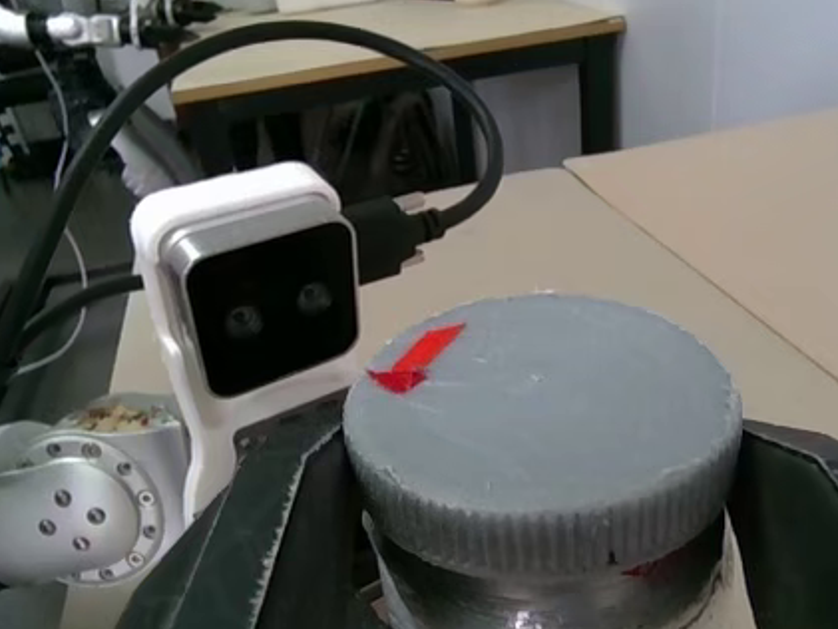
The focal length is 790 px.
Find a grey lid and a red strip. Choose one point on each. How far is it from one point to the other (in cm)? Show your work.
Grey lid: pixel (564, 444), depth ≈ 8.7 cm
Red strip: pixel (411, 369), depth ≈ 10.2 cm
Gap across the image ≈ 2.0 cm
Depth gap = 10.2 - 8.7 = 1.5 cm
Straight-line distance = sqrt(gap across the image^2 + depth gap^2) = sqrt(2.0^2 + 1.5^2) = 2.5 cm
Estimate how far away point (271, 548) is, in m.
0.067
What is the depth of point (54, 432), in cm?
27.4
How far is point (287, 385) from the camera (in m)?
0.189
